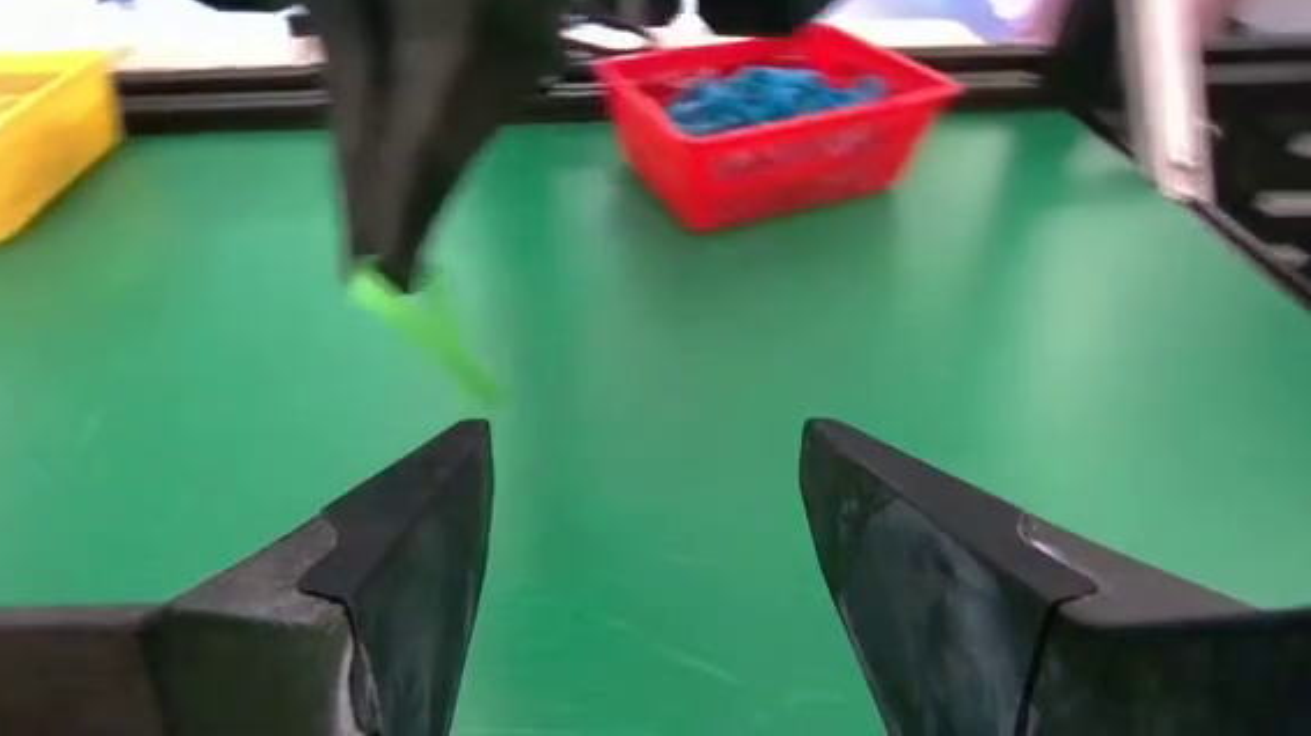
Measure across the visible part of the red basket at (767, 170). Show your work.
Actual size ≈ 16.1 cm
Edges: (624, 149), (952, 98)
Apparent size = √((952 - 624)² + (149 - 98)²) = 332 px
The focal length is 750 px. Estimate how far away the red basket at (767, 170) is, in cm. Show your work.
Distance from the camera = focal length · actual size / apparent size = 750 · 16.1 / 332 = 36.4 cm
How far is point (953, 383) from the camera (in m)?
0.287
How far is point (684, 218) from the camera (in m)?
0.372
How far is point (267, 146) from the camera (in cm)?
47.1
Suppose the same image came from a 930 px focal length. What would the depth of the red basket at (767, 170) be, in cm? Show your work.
Distance from the camera = focal length · actual size / apparent size = 930 · 16.1 / 332 = 45.1 cm
